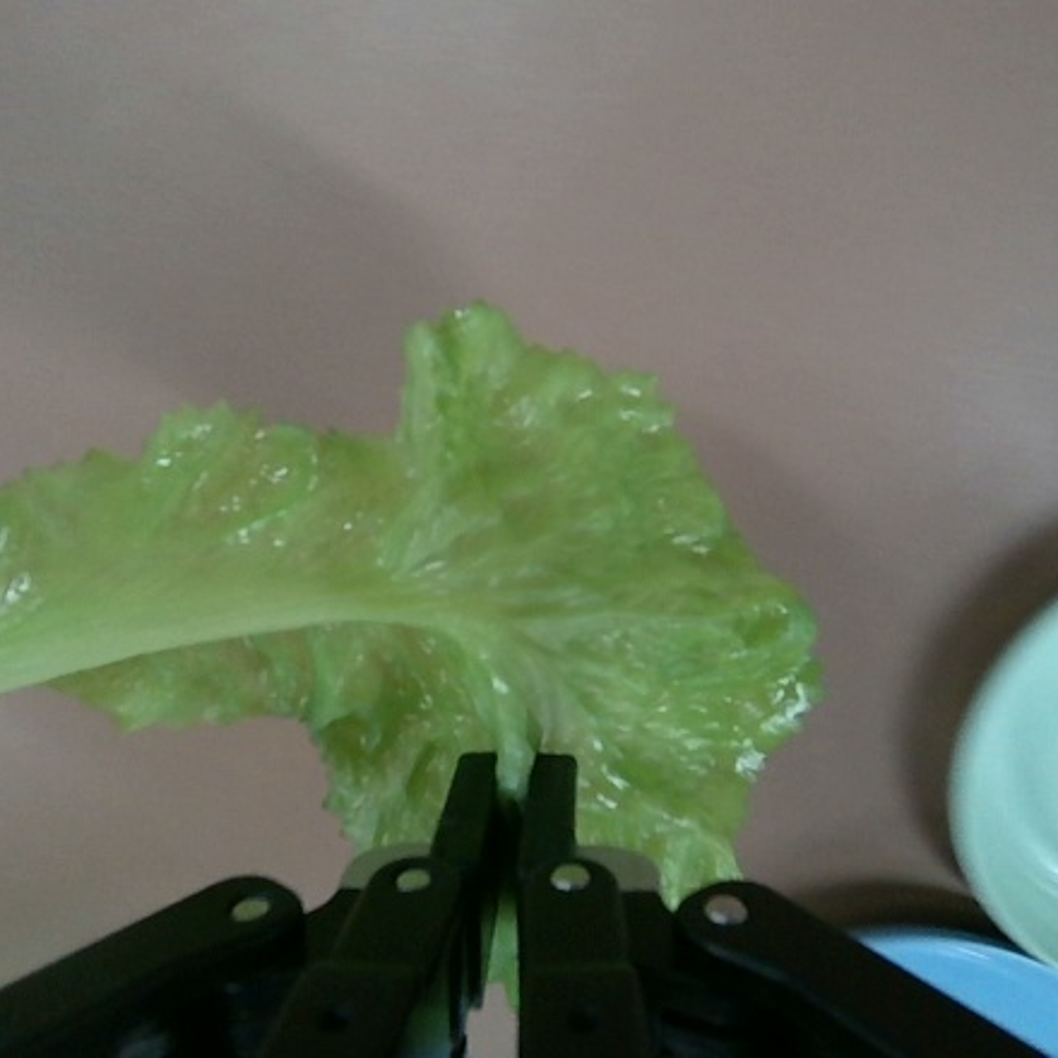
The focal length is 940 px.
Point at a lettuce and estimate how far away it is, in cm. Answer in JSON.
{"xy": [520, 575], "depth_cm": 15.1}
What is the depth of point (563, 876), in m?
0.118
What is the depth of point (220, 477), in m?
0.155
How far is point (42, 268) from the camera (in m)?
0.336
